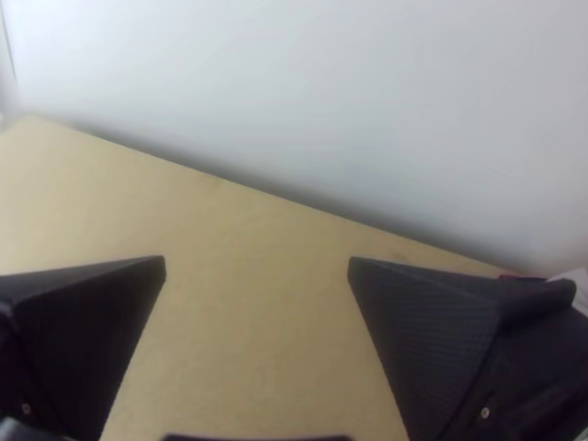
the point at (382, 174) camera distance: 51 cm
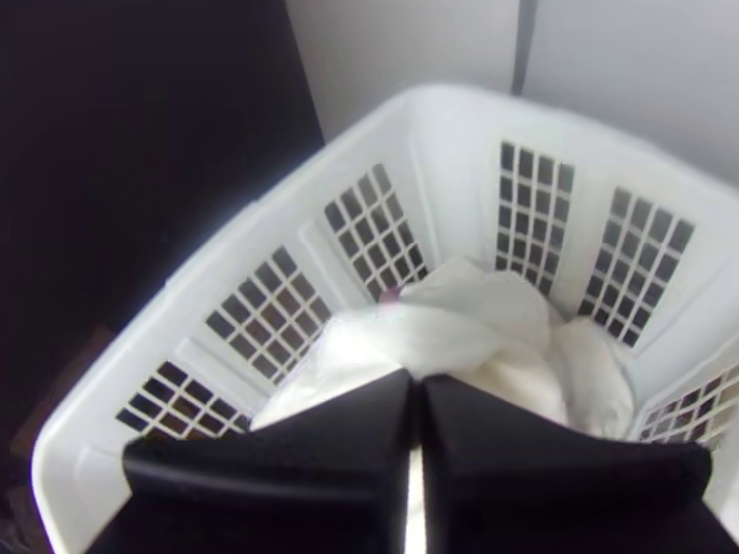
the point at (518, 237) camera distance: 46 cm
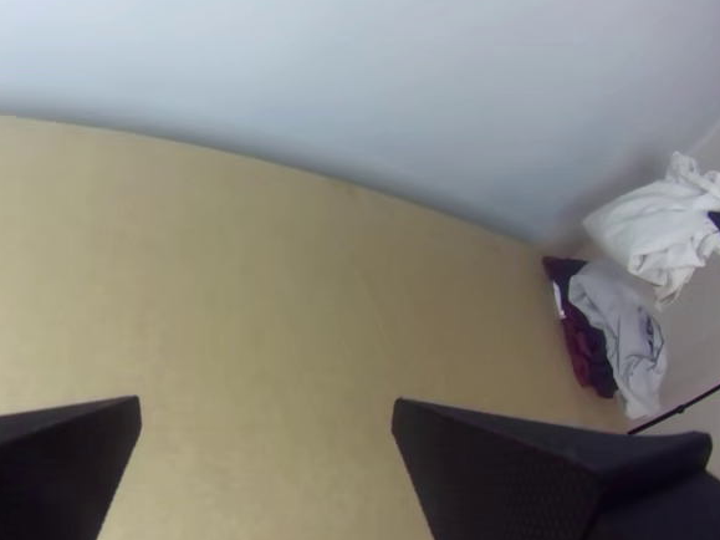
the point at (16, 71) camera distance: 37 cm
